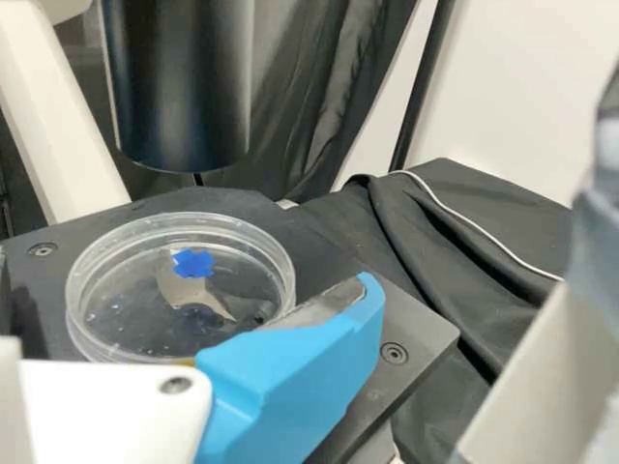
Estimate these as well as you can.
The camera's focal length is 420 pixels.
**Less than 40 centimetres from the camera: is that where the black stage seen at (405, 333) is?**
Yes

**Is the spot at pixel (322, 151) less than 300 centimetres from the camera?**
Yes

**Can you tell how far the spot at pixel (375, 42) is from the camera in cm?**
The depth is 112.5 centimetres.

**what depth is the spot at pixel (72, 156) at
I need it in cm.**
The camera is 25.9 centimetres from the spot at pixel (72, 156).

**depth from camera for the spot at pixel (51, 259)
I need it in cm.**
Looks like 21.1 centimetres.

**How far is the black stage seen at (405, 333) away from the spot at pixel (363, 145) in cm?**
About 113.1 centimetres apart.

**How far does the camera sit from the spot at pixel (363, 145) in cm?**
Close to 128.5 centimetres.

